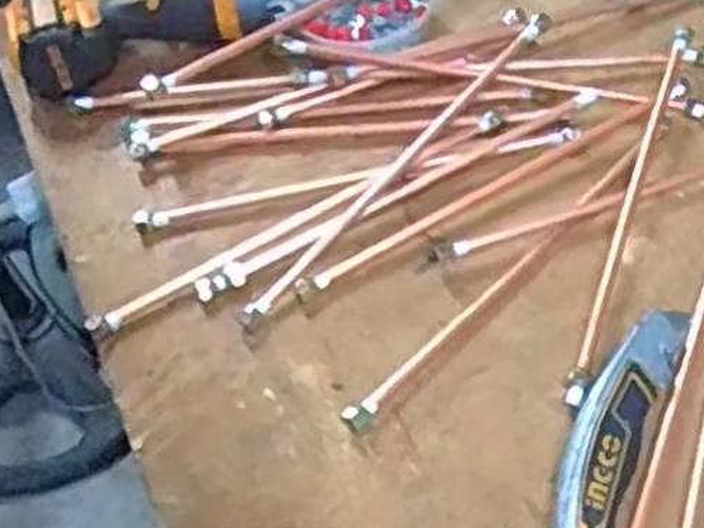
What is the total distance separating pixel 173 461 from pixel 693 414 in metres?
0.302

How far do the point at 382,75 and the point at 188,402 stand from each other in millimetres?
270

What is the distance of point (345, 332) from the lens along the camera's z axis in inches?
25.68

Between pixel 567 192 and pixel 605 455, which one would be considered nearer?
pixel 605 455

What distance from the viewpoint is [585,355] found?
61.5 cm

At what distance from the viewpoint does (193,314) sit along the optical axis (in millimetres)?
676

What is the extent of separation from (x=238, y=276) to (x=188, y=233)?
2.03 inches

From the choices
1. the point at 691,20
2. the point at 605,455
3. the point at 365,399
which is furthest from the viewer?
the point at 691,20

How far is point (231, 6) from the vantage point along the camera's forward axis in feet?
2.561

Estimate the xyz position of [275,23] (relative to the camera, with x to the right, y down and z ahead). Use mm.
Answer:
(-55, -174, 751)

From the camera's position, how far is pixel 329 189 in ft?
2.308

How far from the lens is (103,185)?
0.745 m

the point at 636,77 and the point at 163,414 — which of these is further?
the point at 636,77

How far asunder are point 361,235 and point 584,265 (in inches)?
5.76

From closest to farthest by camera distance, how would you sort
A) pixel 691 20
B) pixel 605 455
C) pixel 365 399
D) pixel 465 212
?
1. pixel 605 455
2. pixel 365 399
3. pixel 465 212
4. pixel 691 20

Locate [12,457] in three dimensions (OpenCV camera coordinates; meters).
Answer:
(-0.489, 0.278, 1.549)

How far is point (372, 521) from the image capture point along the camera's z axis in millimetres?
586

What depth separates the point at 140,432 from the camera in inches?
24.89

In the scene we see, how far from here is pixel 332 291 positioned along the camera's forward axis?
26.30 inches

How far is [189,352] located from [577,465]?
252 millimetres

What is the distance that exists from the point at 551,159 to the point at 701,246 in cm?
11.7

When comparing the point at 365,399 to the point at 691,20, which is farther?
the point at 691,20

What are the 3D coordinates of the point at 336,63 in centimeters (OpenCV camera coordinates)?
(-1.1, -14.3, 73.9)
